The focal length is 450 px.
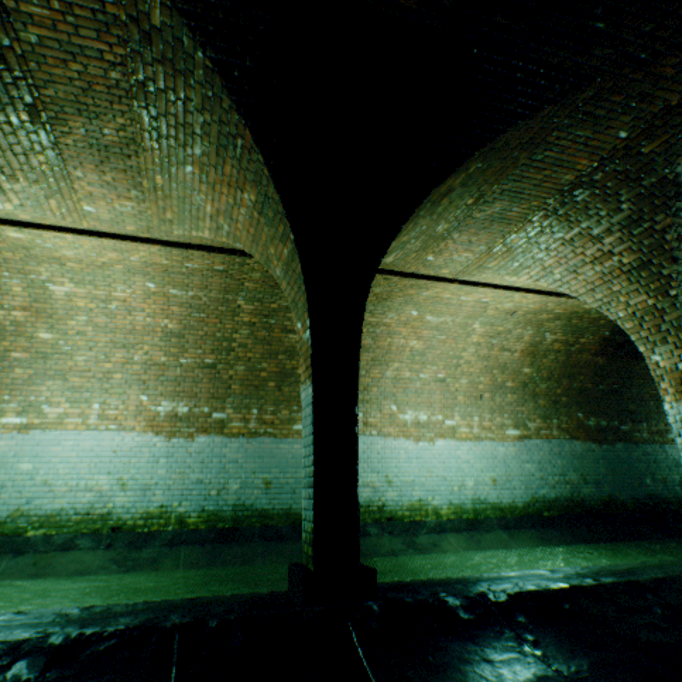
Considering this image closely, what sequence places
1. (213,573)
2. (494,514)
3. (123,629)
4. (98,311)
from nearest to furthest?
(123,629) < (213,573) < (98,311) < (494,514)

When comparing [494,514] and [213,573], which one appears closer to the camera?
[213,573]

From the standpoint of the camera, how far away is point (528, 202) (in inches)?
232

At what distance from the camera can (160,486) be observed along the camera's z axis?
26.6ft

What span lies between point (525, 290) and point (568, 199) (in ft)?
9.57

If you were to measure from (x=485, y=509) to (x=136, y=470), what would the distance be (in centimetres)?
708

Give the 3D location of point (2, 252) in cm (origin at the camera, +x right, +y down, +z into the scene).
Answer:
(-519, -137, 683)

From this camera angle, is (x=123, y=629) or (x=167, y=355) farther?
(x=167, y=355)

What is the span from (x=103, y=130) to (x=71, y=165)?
827 millimetres

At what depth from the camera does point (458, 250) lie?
23.3ft

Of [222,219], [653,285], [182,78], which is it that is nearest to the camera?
[182,78]

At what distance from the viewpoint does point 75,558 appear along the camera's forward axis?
23.4 feet

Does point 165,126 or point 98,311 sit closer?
point 165,126

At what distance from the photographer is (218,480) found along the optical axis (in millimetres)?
8421

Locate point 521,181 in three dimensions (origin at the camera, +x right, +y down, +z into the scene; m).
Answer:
(2.21, -1.97, 5.48)

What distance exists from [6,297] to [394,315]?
6862 millimetres

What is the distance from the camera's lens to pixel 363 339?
9399 millimetres

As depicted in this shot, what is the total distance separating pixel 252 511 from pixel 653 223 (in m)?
7.72

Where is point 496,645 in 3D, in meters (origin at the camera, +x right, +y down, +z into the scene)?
(1.14, 2.24, 3.43)

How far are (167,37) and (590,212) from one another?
526cm

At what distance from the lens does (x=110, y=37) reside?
3600mm

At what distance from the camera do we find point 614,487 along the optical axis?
11078mm

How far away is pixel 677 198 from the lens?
5245 mm
